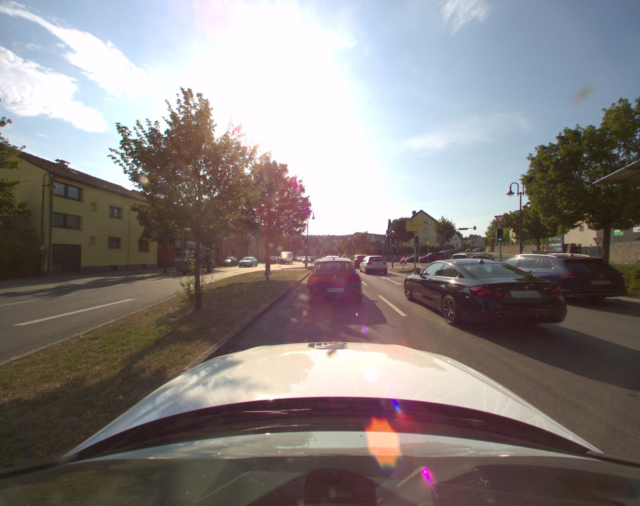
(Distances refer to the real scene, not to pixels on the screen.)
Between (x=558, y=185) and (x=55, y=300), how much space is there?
2160 centimetres

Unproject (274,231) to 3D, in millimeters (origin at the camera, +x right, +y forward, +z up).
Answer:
(-3206, 15320, 1262)

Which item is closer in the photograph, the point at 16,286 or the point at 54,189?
the point at 16,286

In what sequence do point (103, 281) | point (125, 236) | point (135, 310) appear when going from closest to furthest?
point (135, 310) < point (103, 281) < point (125, 236)

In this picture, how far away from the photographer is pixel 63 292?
10.7 m

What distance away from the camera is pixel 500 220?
20.9 meters

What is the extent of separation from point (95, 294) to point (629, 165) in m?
20.6

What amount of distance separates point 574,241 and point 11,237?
66.4 m

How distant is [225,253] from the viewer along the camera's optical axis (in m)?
45.0

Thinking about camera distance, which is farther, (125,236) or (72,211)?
(125,236)

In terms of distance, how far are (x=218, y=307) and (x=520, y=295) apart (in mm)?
6734

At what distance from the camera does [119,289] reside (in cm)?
1115

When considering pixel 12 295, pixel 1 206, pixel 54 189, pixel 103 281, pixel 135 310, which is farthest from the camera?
pixel 54 189

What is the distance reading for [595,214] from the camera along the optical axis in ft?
37.1

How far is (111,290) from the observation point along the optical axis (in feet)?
36.2

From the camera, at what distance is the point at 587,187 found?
12.9 m

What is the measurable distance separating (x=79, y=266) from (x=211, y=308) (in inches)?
805

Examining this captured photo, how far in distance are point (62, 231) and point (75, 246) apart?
159 centimetres

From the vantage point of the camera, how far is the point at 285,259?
46.5m

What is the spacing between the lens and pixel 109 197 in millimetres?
21062

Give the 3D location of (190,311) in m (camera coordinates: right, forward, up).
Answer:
(-3.31, 5.94, -1.46)

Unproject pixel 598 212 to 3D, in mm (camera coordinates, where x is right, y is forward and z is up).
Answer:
(12939, 11309, 1799)
